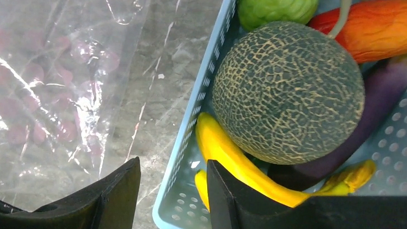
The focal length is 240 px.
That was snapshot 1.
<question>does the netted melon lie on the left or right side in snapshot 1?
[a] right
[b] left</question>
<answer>a</answer>
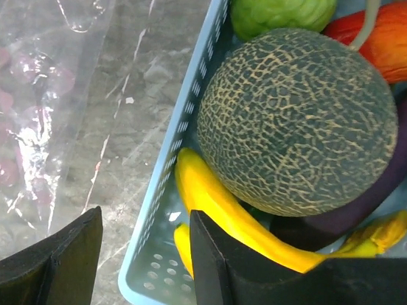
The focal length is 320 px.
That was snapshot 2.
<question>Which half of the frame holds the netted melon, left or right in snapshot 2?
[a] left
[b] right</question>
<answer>b</answer>
